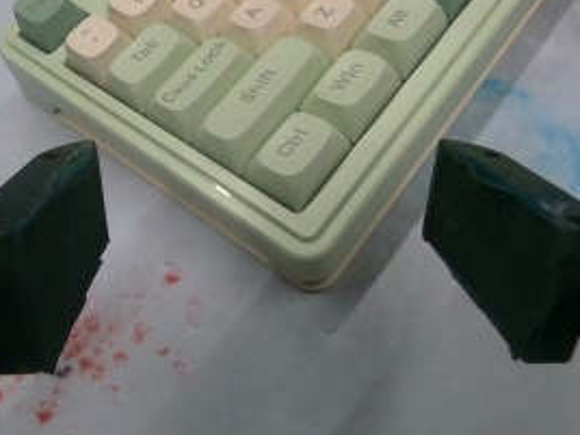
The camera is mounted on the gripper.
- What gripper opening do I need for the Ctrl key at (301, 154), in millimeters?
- Somewhere near 22 millimeters.
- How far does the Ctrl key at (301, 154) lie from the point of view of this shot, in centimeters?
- Roughly 11.3 centimeters.
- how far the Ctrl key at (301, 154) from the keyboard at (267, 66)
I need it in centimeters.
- It comes to 3.1 centimeters.
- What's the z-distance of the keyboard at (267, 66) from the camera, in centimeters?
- Somewhere near 12.7 centimeters.
